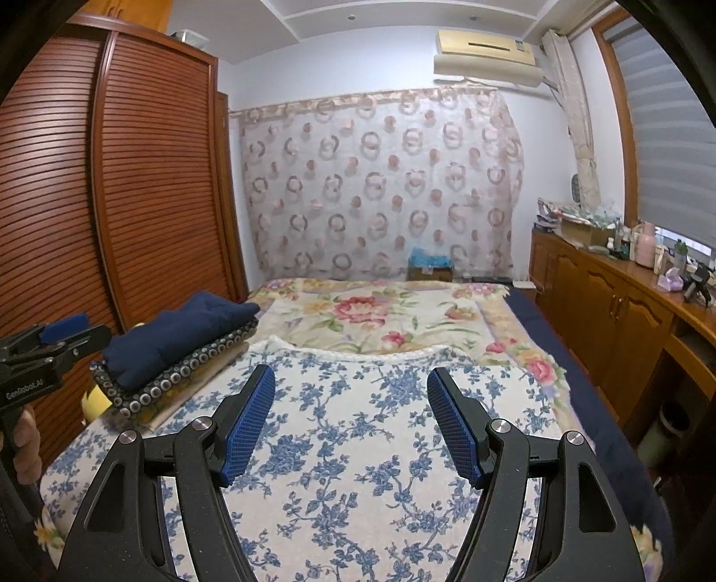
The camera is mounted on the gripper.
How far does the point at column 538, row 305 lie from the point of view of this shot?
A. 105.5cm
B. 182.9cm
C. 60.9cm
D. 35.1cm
B
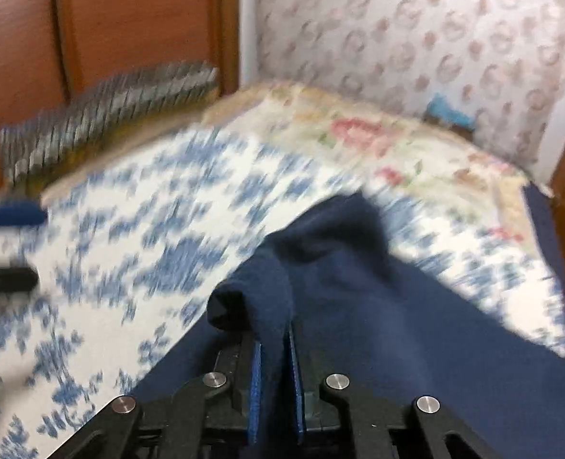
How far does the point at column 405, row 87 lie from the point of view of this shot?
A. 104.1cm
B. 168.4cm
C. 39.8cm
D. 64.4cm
B
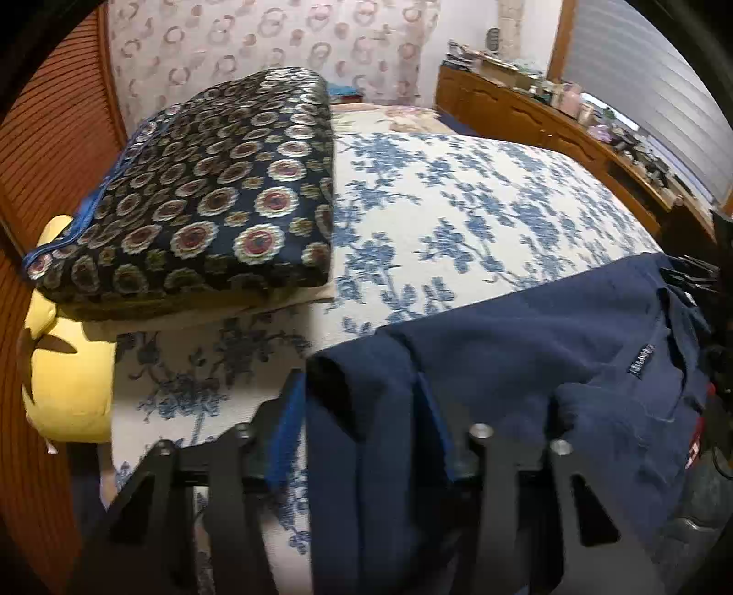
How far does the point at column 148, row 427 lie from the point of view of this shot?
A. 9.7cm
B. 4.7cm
A
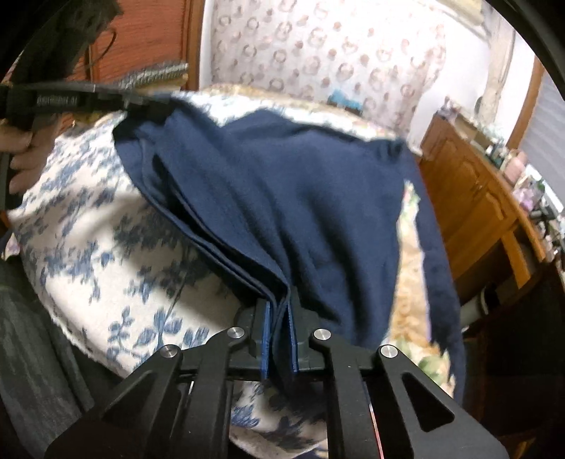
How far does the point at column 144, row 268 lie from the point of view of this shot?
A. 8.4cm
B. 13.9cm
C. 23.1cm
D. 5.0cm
B
